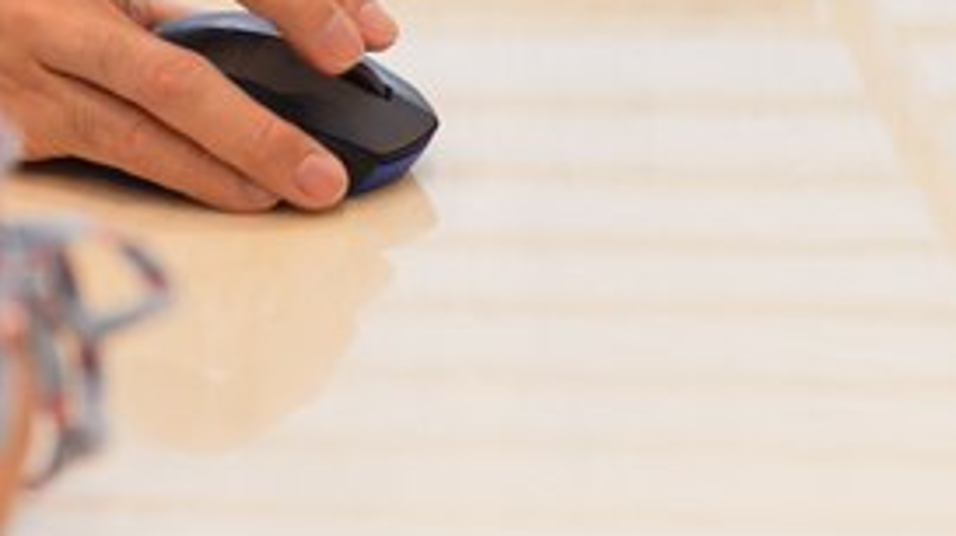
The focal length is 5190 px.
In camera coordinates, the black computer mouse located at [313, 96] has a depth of 1.64 m.
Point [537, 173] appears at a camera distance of 1.67 m.
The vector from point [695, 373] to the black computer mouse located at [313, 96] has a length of 0.17 m.
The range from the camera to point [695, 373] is 1.54 m.
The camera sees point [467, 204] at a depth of 1.64 m.
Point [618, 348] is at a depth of 1.56 m.
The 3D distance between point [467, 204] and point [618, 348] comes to 0.10 m.
